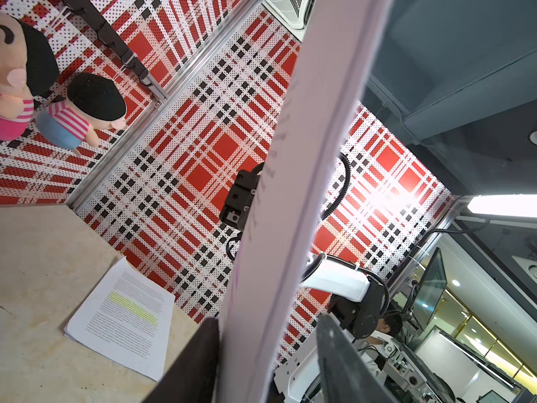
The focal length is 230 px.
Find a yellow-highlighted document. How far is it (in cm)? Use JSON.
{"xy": [120, 322], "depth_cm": 52.5}
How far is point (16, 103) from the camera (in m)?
0.350
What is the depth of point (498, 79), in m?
1.794
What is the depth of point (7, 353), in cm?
33.9
